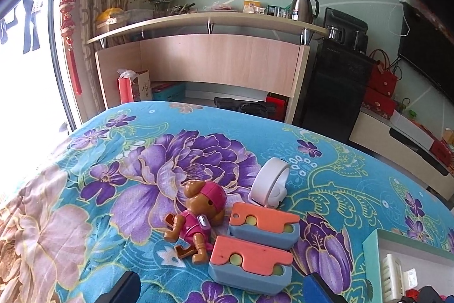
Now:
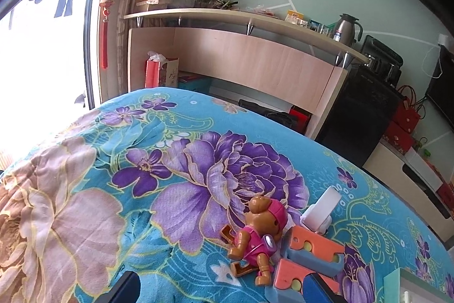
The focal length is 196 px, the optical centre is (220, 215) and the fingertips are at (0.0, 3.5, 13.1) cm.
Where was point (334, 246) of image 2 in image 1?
[286, 216]
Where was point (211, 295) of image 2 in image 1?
[157, 277]
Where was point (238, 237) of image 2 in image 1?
[174, 221]
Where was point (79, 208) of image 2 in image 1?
[57, 223]
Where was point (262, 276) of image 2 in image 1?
[197, 254]
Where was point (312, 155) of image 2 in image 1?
[269, 134]
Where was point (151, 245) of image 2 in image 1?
[109, 241]
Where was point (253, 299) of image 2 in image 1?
[197, 277]
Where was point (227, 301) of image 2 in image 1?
[173, 282]
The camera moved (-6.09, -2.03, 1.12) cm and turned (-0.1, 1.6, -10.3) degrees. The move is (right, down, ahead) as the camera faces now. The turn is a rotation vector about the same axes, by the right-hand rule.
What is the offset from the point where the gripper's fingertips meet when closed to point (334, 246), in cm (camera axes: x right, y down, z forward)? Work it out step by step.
In image 1: (286, 216)
Lens distortion: too large to triangulate
Depth by eye ≈ 17.7 cm
Right of the camera ≈ 11.9 cm
Down from the camera ≈ 3.2 cm
From the fingertips = (right, down, depth) - fingertips = (11.9, 3.2, 17.7) - (0.0, 3.5, 13.1) = (11.9, -0.3, 4.6) cm
If I closed now, would that point be between the fingertips? no
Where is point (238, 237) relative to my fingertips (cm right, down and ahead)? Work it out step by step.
In image 1: (174, 221)
Lens distortion: small
With the camera's turn undone = (174, 221) rotated by (0.1, -1.6, 10.3) degrees = (168, 212)
Parallax in x = 168 - 238 = -70 px
Pixels from centre = 168 - 220 = -52 px
Depth = (focal length * move right - pixels from centre * move ahead) / parallax = (196 * (-6.09) - (-52) * 1.12) / (-70) = (-1193.64 - (-58.24)) / (-70) = -1135.4 / (-70) = 16.2 cm
Right of the camera = (x - centre x) * depth / focal length = (238 - 220) * 16.2 / 196 = 1.5 cm
Down from the camera = (y - centre y) * depth / focal length = (237 - 215) * 16.2 / 196 = 1.8 cm
From the fingertips = (right, down, depth) - fingertips = (1.5, 1.8, 16.2) - (0.0, 3.5, 13.1) = (1.5, -1.7, 3.1) cm
If I closed now, would that point be between the fingertips? no
